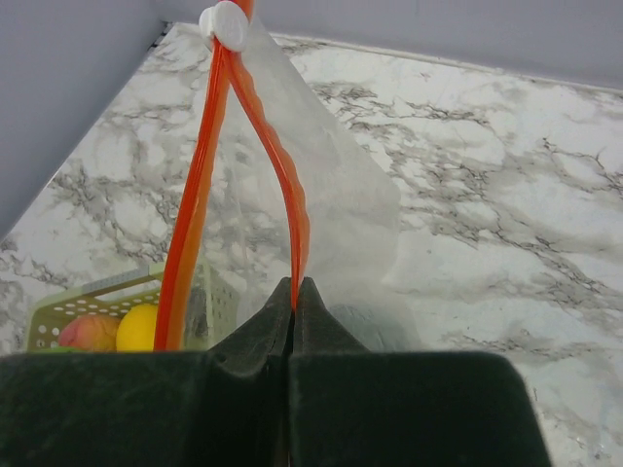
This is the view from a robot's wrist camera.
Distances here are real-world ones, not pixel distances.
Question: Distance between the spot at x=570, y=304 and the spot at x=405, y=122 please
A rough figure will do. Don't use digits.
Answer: twenty-seven centimetres

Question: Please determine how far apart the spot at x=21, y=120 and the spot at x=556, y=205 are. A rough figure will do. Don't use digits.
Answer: seventy-five centimetres

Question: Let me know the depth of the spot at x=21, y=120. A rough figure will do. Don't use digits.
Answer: fifty-nine centimetres

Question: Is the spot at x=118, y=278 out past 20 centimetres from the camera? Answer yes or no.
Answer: yes

